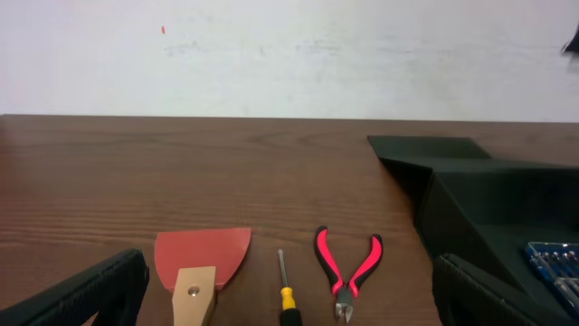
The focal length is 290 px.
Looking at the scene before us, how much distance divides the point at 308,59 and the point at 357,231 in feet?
1.309

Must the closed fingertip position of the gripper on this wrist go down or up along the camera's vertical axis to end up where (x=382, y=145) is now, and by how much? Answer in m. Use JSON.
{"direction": "up", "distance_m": 0.067}

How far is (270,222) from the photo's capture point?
1.167ft

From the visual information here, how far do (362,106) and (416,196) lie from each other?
0.303 meters

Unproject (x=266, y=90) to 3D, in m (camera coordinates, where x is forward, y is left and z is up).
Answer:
(0.634, 0.056, 0.159)

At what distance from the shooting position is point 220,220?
35.5 centimetres

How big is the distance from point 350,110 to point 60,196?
0.541 metres

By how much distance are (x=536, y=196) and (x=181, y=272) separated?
396mm

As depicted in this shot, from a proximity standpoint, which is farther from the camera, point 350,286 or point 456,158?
point 456,158

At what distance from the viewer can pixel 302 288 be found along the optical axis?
0.911 feet

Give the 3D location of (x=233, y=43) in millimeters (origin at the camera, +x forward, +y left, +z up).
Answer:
(594, 118, 243)

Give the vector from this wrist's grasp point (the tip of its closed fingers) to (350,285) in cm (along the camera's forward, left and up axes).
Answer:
(17.7, -5.5, -8.0)

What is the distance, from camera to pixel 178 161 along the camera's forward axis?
470 millimetres

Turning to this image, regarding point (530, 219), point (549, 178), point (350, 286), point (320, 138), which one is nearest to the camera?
point (350, 286)

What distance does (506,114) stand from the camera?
669mm

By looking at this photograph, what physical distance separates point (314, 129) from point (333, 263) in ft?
1.108

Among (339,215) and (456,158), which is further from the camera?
(456,158)

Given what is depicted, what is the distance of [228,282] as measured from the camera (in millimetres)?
274

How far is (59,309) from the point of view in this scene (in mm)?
61

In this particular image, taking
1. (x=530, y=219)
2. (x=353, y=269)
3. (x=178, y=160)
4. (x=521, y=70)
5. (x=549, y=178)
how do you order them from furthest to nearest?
(x=521, y=70) > (x=178, y=160) > (x=530, y=219) > (x=549, y=178) > (x=353, y=269)

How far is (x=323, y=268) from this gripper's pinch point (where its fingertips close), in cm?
21.8

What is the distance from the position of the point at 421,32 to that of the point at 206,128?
0.473 m

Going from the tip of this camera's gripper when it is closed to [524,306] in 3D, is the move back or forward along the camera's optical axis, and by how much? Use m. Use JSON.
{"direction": "back", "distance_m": 0.034}

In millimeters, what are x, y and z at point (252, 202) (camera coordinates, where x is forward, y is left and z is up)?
(387, 52, -51)

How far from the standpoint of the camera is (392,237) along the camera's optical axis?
1.114 feet

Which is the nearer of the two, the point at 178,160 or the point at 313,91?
the point at 178,160

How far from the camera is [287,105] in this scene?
650 millimetres
